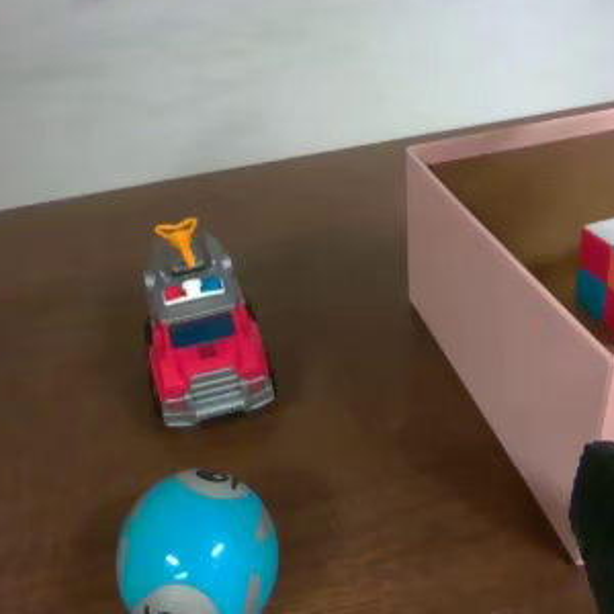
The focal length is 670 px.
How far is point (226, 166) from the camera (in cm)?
63.6
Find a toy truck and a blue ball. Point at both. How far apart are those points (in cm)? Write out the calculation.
Toy truck: pixel (213, 381), depth ≈ 32.7 cm
Blue ball: pixel (201, 545), depth ≈ 22.6 cm
Offset in the image plane ≈ 3.6 cm
Depth offset = 32.7 − 22.6 = 10.1 cm
Straight-line distance = √(offset in the image plane² + depth offset²) = √(3.6² + 10.1²) = 10.7 cm
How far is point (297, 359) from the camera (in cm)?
38.7
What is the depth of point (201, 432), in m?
0.345
